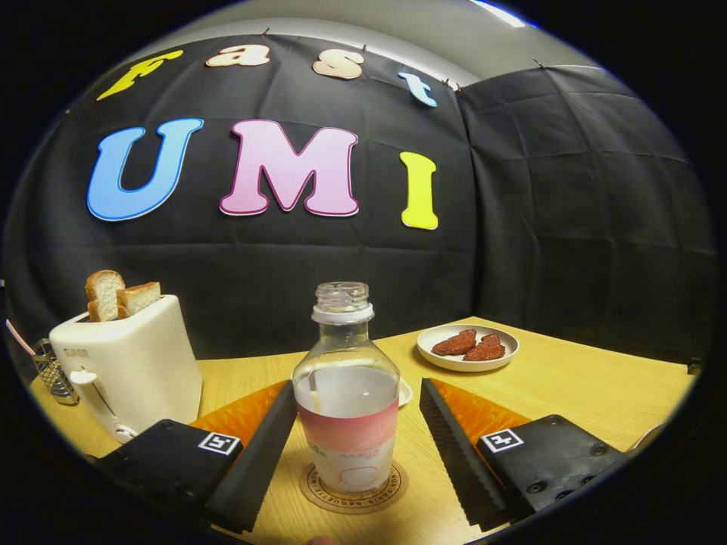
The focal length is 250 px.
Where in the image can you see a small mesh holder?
(54,372)

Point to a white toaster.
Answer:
(129, 367)

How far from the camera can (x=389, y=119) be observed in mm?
668

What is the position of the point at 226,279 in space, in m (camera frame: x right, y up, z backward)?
(-0.275, -0.014, -0.446)

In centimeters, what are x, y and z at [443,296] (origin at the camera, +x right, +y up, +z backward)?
(27.2, -9.1, -81.0)

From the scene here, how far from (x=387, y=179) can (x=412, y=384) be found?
600mm

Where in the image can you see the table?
(569, 386)

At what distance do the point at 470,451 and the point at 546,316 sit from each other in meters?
0.927

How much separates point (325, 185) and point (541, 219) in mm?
778

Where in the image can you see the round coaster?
(354, 493)

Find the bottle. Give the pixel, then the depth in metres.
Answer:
(347,393), 0.107 metres

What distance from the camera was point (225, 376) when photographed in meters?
0.332

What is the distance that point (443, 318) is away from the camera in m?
0.818

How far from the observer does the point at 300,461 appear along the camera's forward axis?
0.532 feet

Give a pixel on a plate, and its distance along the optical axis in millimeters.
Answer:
(468,365), 341 millimeters

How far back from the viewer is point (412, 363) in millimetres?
402

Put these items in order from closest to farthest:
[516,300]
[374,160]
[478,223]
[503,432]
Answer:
[503,432] → [374,160] → [516,300] → [478,223]

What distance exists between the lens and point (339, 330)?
120 mm

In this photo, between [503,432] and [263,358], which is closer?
[503,432]

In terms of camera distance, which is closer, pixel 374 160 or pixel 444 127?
pixel 374 160

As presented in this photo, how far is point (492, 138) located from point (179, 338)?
1.273m

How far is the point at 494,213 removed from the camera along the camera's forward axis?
887mm

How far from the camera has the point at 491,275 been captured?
0.899m
